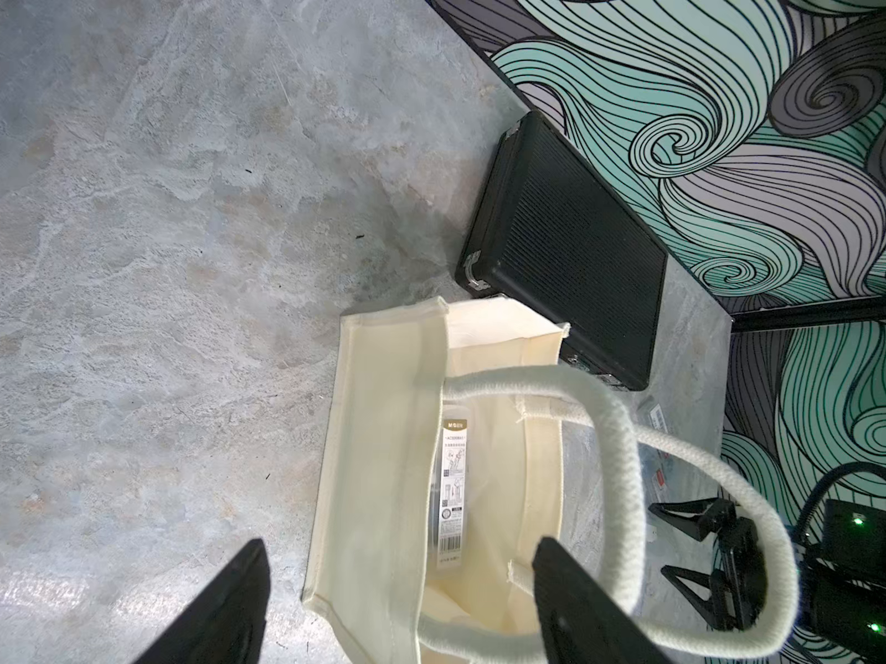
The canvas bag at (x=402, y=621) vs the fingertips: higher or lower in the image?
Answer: lower
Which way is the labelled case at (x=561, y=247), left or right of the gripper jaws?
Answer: right
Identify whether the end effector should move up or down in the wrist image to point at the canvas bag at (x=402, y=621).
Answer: down
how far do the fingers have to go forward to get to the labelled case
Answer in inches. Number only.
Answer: 14.5
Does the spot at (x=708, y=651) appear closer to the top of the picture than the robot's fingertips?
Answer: no
